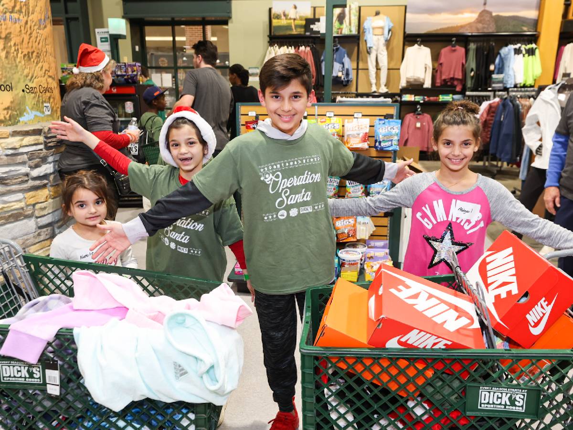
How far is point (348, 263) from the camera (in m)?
3.223
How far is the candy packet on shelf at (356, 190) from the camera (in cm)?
320.9
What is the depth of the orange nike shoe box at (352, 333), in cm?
97.7
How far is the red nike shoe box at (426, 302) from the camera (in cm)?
98.9
